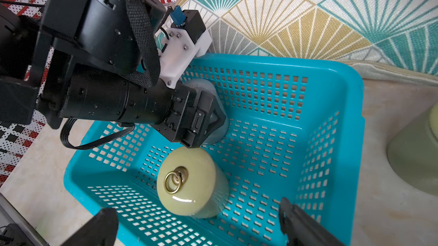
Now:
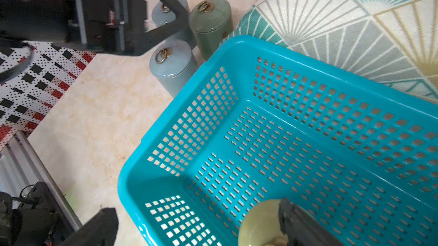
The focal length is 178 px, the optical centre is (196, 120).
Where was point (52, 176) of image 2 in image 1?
[24, 215]
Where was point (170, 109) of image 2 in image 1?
hidden
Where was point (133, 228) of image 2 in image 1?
hidden
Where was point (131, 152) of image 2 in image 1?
hidden
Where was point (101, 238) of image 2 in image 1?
on the gripper
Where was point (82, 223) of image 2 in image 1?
[52, 245]
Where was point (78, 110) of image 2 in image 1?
[47, 150]
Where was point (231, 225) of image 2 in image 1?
hidden
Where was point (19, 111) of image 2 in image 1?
out of view
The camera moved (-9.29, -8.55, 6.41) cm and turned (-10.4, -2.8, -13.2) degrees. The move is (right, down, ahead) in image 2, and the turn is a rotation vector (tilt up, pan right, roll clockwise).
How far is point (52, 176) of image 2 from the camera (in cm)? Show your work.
Same point in image 1: (24, 215)
Lens distortion: small, but non-square pixels can throw off triangulation
Depth by eye ≈ 40.2 cm
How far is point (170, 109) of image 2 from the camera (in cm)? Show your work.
Same point in image 1: hidden, so can't triangulate
Depth by eye ≈ 24.5 cm
